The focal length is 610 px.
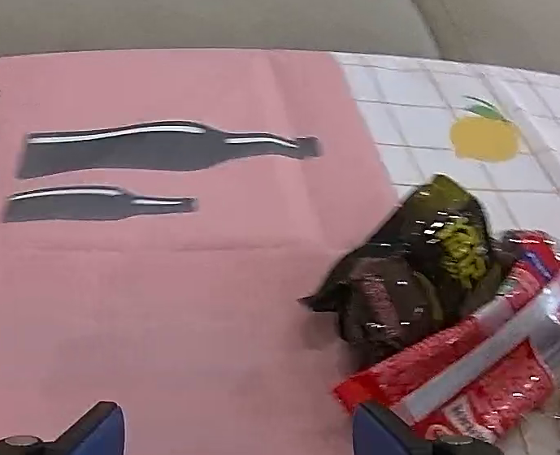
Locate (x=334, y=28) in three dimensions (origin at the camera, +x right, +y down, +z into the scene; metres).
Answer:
(0.048, -0.169, 0.497)

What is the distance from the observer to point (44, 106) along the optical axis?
14.41 inches

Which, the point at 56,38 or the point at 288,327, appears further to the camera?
the point at 56,38

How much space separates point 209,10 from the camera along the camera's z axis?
48.8cm

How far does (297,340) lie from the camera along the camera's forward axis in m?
0.262

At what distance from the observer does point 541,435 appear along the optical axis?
0.240 meters

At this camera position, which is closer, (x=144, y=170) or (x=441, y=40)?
(x=144, y=170)

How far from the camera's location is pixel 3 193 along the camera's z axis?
305mm

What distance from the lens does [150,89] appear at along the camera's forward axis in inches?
15.38

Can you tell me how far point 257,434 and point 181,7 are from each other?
0.378 meters

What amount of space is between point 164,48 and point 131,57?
34mm

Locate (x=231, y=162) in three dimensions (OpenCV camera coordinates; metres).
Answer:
(-0.027, -0.037, 0.342)

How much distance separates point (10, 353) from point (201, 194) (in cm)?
13.2

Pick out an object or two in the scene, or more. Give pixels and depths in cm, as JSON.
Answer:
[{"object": "red packet", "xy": [479, 370], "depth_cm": 23.6}]

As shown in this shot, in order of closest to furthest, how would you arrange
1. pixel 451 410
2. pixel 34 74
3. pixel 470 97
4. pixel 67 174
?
pixel 451 410
pixel 67 174
pixel 34 74
pixel 470 97

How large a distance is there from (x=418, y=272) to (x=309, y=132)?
0.141 meters

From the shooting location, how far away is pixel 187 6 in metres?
0.488

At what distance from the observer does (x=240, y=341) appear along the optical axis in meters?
0.258
